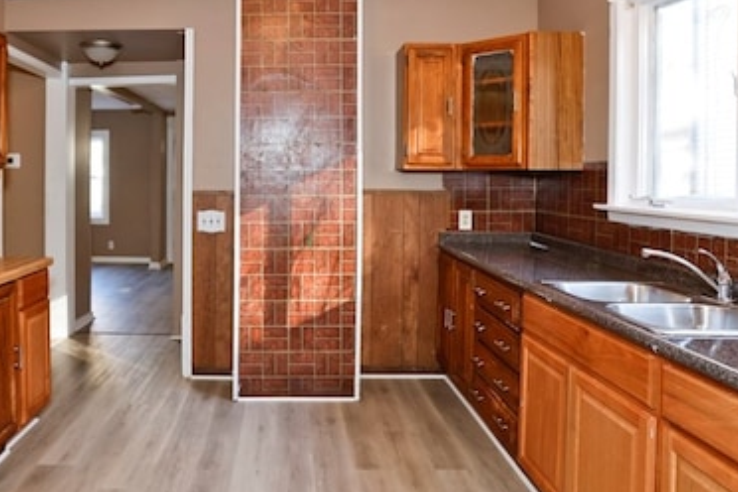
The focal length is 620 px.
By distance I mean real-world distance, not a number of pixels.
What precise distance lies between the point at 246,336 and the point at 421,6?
2371mm

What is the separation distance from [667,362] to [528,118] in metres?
2.03

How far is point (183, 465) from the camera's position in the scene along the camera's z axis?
9.10 feet

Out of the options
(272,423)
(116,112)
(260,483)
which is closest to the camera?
(260,483)

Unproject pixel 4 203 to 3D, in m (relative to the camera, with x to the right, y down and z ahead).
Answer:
(-2.65, -0.31, 4.12)

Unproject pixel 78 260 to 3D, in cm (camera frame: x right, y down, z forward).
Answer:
(-248, 13, 495)

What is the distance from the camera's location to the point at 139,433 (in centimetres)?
308

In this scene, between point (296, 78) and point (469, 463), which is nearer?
point (469, 463)

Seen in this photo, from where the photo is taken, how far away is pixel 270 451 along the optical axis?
297cm

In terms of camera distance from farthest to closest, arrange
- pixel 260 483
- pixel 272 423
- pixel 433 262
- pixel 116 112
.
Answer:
pixel 116 112, pixel 433 262, pixel 272 423, pixel 260 483

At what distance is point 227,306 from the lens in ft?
13.0

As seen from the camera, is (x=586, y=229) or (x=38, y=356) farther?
(x=586, y=229)

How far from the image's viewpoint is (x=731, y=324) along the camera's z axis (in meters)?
2.22

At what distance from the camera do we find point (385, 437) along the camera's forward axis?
127 inches

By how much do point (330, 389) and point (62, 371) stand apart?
1.85 m

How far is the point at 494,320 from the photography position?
10.1ft

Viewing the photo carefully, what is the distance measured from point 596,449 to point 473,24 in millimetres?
2850

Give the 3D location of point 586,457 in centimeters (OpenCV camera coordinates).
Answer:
(70, 70, 220)

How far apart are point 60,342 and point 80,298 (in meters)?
0.53

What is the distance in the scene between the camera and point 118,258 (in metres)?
9.39

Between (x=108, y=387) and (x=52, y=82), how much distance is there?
252 cm

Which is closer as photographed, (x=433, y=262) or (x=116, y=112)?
(x=433, y=262)

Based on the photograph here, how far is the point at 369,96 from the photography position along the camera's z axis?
402 centimetres
